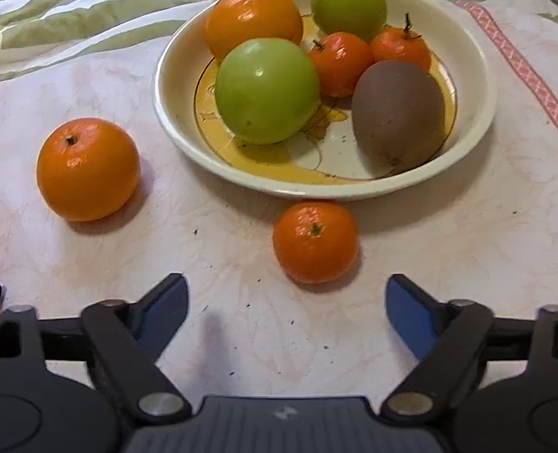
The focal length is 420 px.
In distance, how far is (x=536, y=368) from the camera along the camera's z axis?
0.205 feet

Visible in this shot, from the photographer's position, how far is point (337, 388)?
16.6 centimetres

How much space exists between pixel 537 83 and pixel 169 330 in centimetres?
27.7

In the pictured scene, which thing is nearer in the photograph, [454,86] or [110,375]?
[110,375]

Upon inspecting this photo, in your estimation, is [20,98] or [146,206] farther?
[20,98]

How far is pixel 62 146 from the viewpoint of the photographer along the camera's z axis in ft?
0.626

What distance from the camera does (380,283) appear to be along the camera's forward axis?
0.615 feet

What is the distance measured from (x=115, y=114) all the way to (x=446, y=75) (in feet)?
0.707

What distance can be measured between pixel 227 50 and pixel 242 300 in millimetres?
143

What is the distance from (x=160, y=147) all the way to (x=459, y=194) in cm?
16.9

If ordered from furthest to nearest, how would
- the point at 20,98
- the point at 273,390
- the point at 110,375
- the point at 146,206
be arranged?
the point at 20,98 > the point at 146,206 > the point at 273,390 > the point at 110,375

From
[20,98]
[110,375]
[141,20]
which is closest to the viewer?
[110,375]

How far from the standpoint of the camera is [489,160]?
8.48 inches

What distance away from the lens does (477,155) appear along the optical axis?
0.218 m

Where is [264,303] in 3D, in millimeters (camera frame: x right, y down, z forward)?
(-6, 34, 188)

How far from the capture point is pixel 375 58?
0.224 m

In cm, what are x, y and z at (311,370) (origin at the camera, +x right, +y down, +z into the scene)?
(1.3, 6.1, 17.1)

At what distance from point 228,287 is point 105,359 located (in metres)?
0.120

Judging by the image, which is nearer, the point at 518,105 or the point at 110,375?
the point at 110,375

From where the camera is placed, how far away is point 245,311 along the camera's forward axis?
186 mm

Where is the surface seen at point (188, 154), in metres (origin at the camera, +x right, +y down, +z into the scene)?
(-0.042, -0.033, 0.191)

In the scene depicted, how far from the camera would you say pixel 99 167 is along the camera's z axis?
0.193 metres

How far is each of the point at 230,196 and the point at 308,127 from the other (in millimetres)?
59
